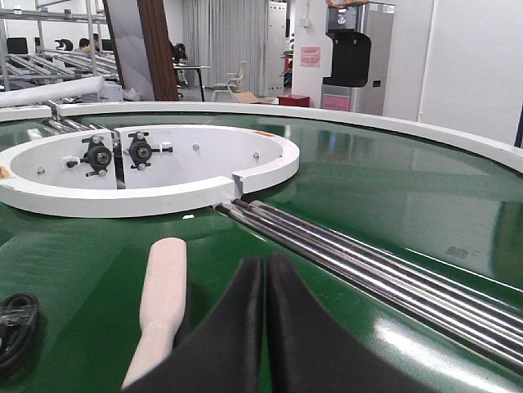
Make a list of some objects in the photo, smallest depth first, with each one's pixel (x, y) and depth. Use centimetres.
white plastic handle: [163, 304]; 32.5 cm
black plastic part: [15, 340]; 34.0 cm
metal rod: [402, 295]; 44.1 cm
black plastic part: [97, 155]; 102.1 cm

